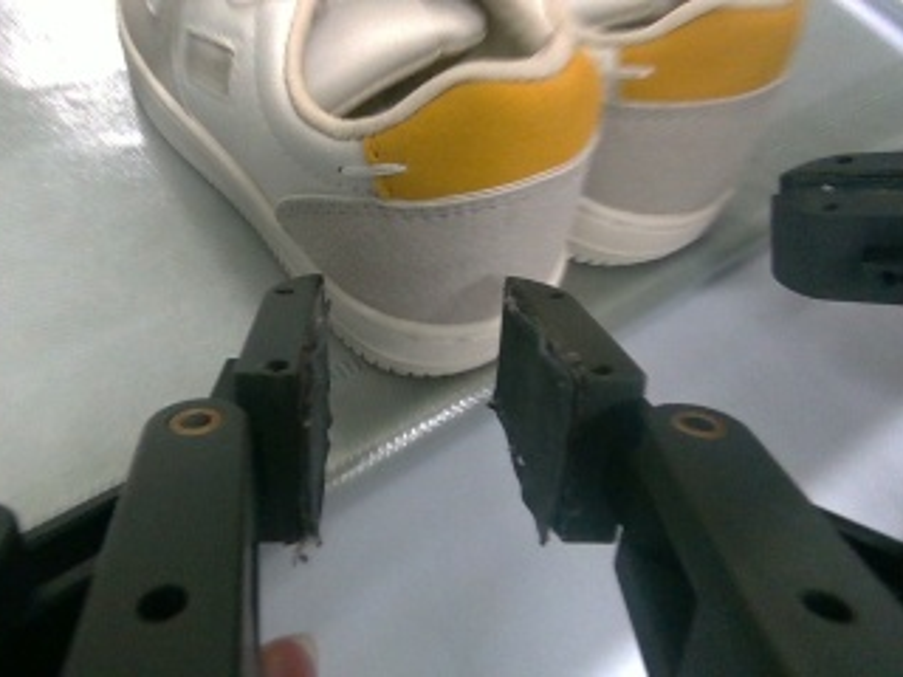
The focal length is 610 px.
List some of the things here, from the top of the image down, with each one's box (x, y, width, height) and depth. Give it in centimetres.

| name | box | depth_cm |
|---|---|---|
| white sneaker | [119, 0, 482, 375] | 10.3 |
| white sneaker | [567, 0, 240, 265] | 12.7 |

